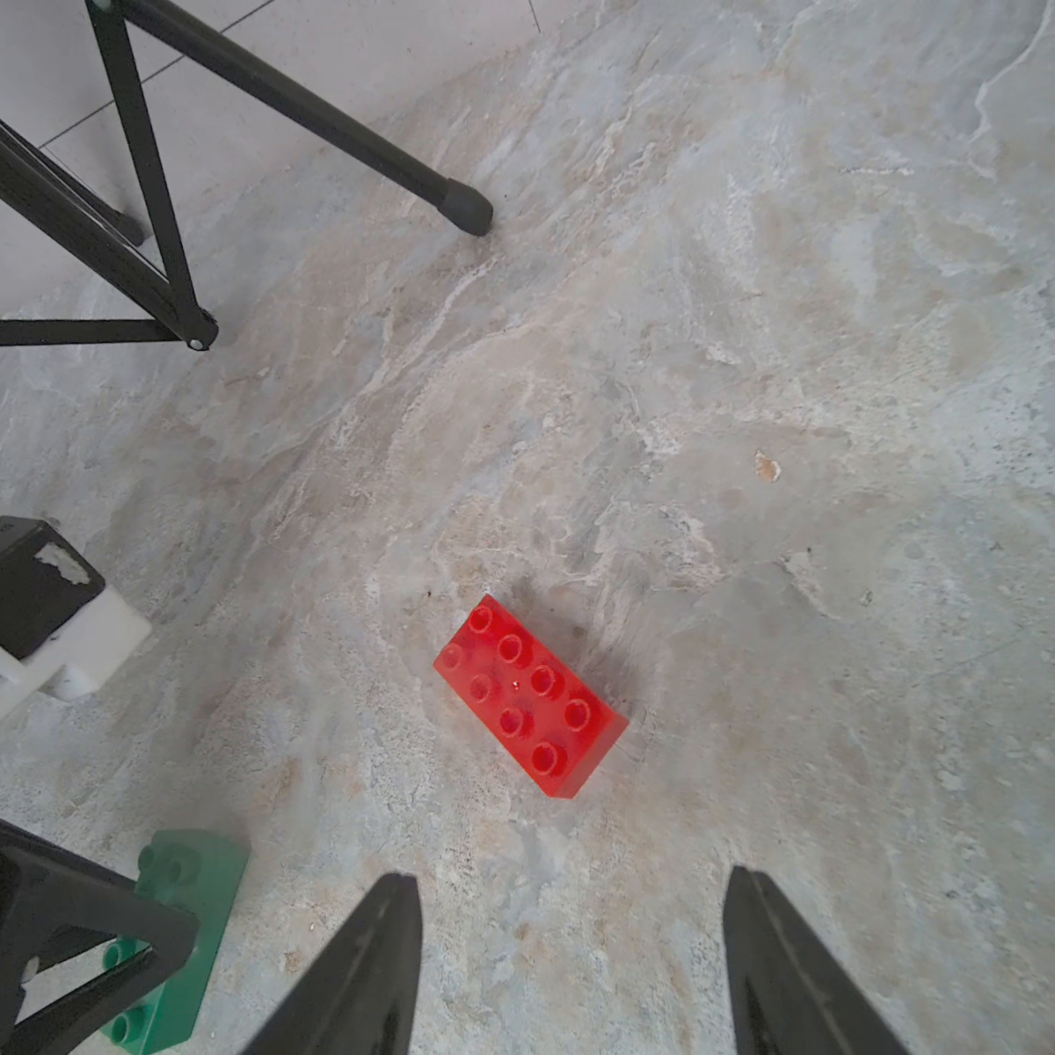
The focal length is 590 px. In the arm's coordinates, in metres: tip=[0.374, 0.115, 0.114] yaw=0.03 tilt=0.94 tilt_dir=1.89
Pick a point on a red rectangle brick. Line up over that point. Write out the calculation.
Red rectangle brick: at (531, 700)
Where the gripper would land: (693, 873)
Offset right in the picture ≈ -0.047 m
Offset up in the picture ≈ 0.048 m
Picture right, in the arm's axes = (cos(yaw), sin(yaw)) = (cos(0.03), sin(0.03)) = (1.000, 0.030)
Picture up, in the arm's axes = (-sin(yaw), cos(yaw)) = (-0.030, 1.000)
Move = offset right × picture right + offset up × picture up = -0.047 × (1.000, 0.030) + 0.048 × (-0.030, 1.000) = (-0.048, 0.047) m
Target = tip + move = (0.374, 0.115) + (-0.048, 0.047) = (0.326, 0.162) m
Distance to move = √((-0.048)² + 0.047²) = 0.067 m
Lined up before the move (within 0.02 m)? 0.067 ≥ 0.02, so no
